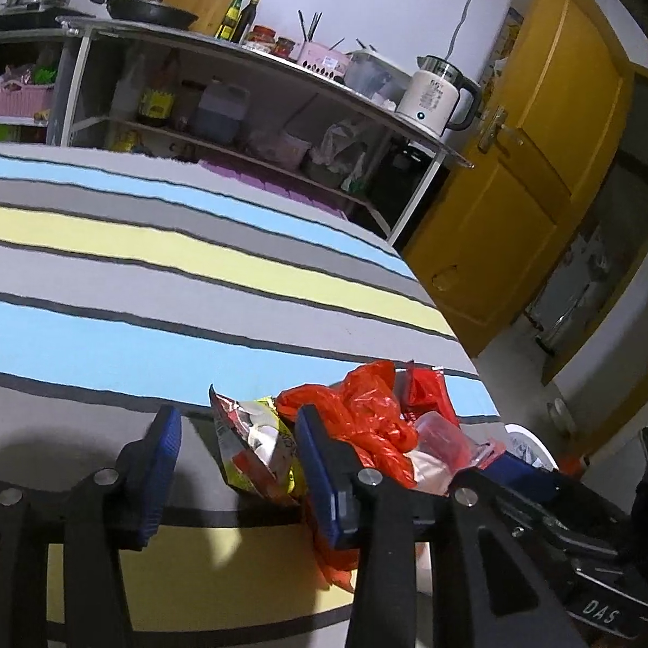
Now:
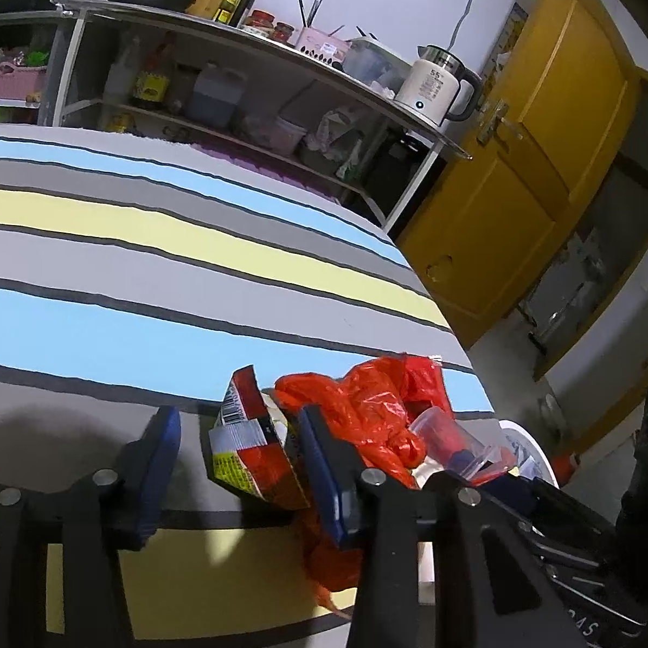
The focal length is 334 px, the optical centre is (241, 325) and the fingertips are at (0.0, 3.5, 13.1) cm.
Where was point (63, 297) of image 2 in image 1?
[90, 315]
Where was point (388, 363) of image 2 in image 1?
[381, 366]
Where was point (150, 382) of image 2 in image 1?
[173, 393]
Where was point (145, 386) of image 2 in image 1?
[169, 397]
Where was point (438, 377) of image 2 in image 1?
[442, 384]
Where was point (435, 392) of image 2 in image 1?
[440, 400]
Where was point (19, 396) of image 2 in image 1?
[52, 408]
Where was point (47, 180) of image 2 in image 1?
[66, 201]
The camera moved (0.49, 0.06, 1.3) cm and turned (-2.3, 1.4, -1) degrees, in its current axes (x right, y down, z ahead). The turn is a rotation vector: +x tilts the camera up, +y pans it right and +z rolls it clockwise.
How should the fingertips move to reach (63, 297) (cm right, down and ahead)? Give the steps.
Match in image 1: (90, 315)
Lens distortion: too large to triangulate
Depth: about 15.3 cm
Right of the camera: about -9.1 cm
Down from the camera: about -1.5 cm
Offset = (right, down, depth) - fingertips = (-9.1, -1.5, 15.3) - (0.0, 3.5, 13.1) = (-9.1, -5.0, 2.2) cm
Between the fingers? no
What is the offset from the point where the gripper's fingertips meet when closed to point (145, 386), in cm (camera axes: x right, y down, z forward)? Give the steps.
Match in image 1: (169, 397)
Lens distortion: too large to triangulate
Depth: about 14.0 cm
Right of the camera: about -4.2 cm
Down from the camera: about 2.6 cm
Offset = (right, down, depth) - fingertips = (-4.2, 2.6, 14.0) - (0.0, 3.5, 13.1) = (-4.2, -0.9, 0.9) cm
Between the fingers? maybe
